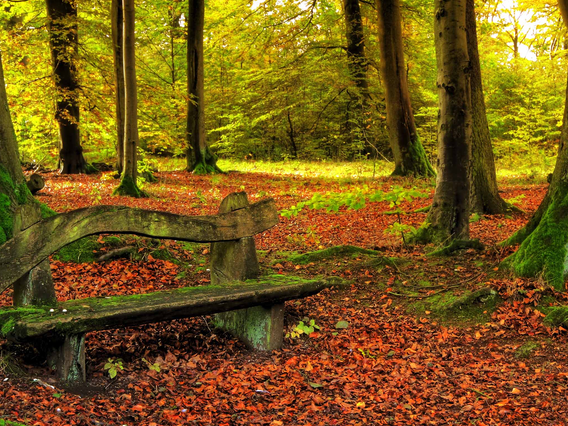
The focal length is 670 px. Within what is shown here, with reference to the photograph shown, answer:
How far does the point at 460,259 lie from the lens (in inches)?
276

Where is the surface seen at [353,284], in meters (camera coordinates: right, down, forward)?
(0.70, 0.70, 6.66)

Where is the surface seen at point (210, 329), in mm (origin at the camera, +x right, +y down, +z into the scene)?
(-580, 932, 5501)

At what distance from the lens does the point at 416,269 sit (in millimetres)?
6939

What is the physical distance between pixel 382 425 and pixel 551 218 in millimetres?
2902

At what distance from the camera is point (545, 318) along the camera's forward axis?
5421 millimetres

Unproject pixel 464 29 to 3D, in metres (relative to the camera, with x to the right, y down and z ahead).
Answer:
(2.04, -2.07, 7.25)

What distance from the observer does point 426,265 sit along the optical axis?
23.0 ft

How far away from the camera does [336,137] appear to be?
19347 millimetres

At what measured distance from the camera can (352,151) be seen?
72.7 ft

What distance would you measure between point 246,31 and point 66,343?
16236mm

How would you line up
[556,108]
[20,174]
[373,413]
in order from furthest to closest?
[556,108] → [20,174] → [373,413]

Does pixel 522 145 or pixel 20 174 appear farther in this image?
pixel 522 145

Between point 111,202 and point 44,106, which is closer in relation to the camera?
point 111,202

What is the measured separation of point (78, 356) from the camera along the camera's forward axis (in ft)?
14.4

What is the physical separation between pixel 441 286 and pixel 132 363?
3035 mm

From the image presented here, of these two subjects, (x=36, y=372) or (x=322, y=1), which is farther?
(x=322, y=1)

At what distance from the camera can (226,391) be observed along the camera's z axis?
4521 mm

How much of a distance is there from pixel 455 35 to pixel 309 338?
12.9 ft

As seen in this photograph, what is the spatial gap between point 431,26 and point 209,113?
887 cm

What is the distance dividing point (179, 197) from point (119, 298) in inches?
336

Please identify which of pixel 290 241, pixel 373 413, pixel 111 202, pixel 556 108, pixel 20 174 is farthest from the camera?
pixel 556 108

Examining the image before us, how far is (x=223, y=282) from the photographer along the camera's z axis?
5.56m
